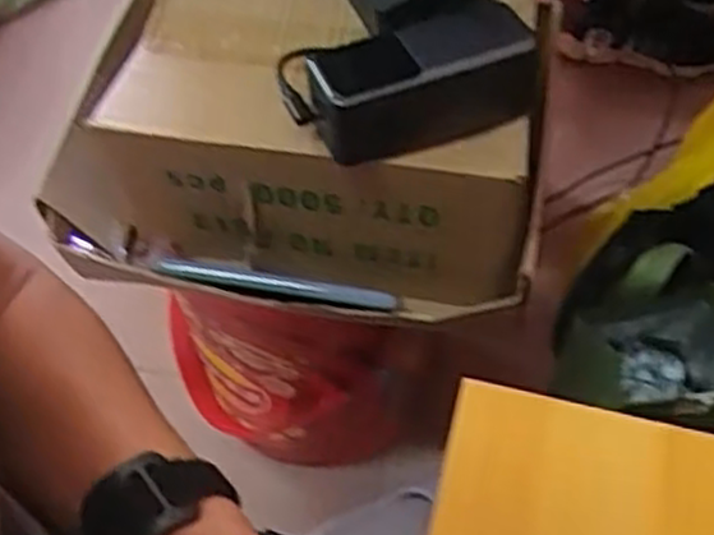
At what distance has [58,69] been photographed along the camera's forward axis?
126.9 cm

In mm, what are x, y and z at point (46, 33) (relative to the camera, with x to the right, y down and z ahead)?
(-409, -308, 1259)

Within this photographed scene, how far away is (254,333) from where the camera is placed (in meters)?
0.729

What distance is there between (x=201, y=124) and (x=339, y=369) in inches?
10.85

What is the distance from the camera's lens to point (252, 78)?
0.584 meters

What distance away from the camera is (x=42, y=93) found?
50.66 inches

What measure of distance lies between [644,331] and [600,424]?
381mm

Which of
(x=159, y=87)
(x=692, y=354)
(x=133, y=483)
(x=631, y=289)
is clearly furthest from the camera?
(x=692, y=354)

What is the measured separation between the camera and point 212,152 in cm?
55.7

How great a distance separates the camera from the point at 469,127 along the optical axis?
533 mm

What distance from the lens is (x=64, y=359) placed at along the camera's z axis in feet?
1.245

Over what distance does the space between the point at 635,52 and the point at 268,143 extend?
770 mm

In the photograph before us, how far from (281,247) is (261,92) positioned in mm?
114

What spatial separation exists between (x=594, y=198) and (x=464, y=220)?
58.3 centimetres

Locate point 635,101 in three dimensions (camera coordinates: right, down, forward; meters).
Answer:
(0.351, -0.209, 1.184)

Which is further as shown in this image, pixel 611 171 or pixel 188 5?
pixel 611 171

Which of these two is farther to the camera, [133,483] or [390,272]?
[390,272]

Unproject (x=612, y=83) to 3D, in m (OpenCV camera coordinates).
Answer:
(0.323, -0.233, 1.189)

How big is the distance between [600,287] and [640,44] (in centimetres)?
55.8

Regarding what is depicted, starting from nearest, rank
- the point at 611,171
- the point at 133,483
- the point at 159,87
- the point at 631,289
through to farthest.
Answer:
the point at 133,483
the point at 159,87
the point at 631,289
the point at 611,171

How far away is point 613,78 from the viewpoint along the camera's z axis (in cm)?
118.9

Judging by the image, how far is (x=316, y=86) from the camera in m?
0.519

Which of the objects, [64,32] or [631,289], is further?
[64,32]
